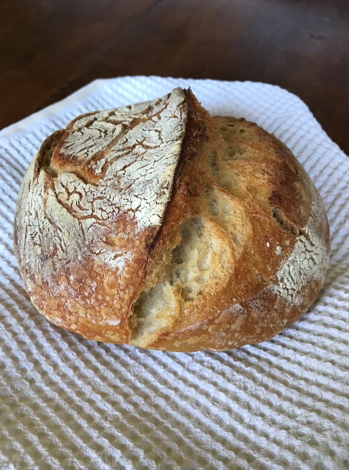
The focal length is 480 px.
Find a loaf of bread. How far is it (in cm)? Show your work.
Location: (169, 229)
Edge pixels: (16, 210), (329, 247)
Size in the image = √((329 - 16)² + (247 - 210)²) = 315 px
Physical size ≈ 23.0 cm
Distance from the camera = focal length × physical size / size in the image = 480 × 23.0 / 315 = 35.0 cm
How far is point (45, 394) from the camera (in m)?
0.336
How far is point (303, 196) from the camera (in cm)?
37.4
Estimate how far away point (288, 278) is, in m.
0.348
